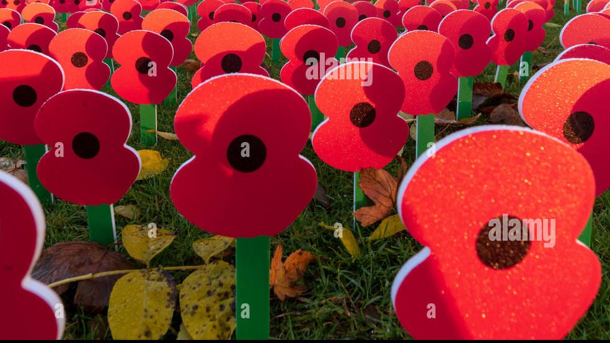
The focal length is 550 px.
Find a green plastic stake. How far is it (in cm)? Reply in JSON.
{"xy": [252, 288], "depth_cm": 37.9}
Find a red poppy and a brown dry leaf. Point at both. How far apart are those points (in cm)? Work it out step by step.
Red poppy: at (483, 242), depth ≈ 30.3 cm
Brown dry leaf: at (81, 266), depth ≈ 46.0 cm
Offset across the image ≈ 30.2 cm
Depth offset = 46.0 - 30.3 = 15.7 cm
Total distance = √(offset across the image² + depth offset²) = √(30.2² + 15.7²) = 34.0 cm
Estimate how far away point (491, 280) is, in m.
0.305
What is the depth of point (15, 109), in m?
0.529
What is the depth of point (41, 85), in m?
0.533
